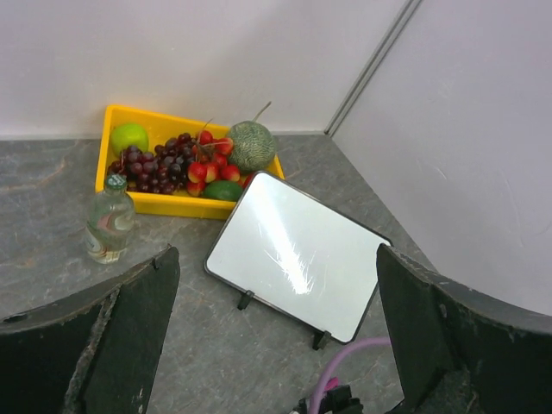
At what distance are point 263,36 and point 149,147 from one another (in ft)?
1.153

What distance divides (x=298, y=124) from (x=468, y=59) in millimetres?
475

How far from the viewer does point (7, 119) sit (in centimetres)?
60.5

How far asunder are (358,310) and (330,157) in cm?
54.2

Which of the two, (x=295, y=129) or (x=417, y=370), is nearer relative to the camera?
(x=417, y=370)

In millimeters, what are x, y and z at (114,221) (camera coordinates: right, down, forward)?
(-231, 18, 465)

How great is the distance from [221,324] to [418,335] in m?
0.488

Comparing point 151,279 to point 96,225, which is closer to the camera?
point 151,279

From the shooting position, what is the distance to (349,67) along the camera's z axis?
0.963 meters

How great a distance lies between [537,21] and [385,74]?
1.184ft

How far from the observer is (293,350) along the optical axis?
1.882ft

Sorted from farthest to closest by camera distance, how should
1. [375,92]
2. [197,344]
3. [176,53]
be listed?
[375,92] → [176,53] → [197,344]

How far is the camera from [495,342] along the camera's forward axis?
0.073 metres

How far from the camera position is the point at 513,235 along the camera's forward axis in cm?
77.5

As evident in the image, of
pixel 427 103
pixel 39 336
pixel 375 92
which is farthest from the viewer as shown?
pixel 375 92

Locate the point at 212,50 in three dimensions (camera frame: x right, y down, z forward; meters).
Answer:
(-0.145, -0.331, 0.707)

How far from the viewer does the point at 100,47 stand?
59.4 centimetres

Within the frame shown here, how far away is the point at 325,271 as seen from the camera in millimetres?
607

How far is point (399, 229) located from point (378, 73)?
460mm

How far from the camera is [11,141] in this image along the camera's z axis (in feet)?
1.978

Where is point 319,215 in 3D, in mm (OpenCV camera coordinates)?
(70, 13, 623)

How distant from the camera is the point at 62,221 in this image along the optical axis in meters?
0.549

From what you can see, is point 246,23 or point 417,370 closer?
point 417,370
